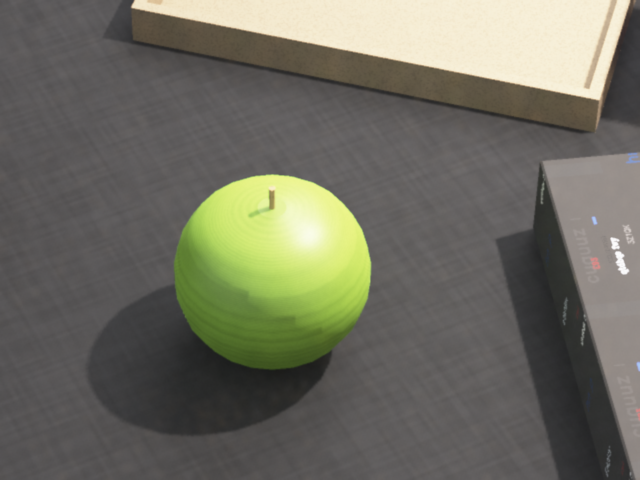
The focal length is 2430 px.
the surface at (394, 47) depth from viewpoint (centimeters) = 107.4
the surface at (528, 49) depth from viewpoint (centimeters) = 107.4
the surface at (327, 51) depth from viewpoint (centimeters) = 105.2
